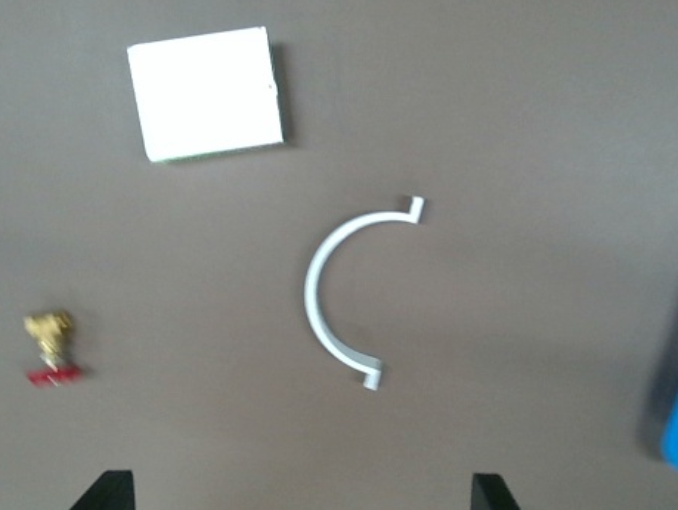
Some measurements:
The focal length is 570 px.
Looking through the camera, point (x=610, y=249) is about 57.2 cm away.
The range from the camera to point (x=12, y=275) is 60.8 cm.
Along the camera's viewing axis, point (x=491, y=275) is 58.2 cm out.
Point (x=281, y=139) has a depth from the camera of 53.5 cm.
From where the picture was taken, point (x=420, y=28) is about 55.0 cm away.
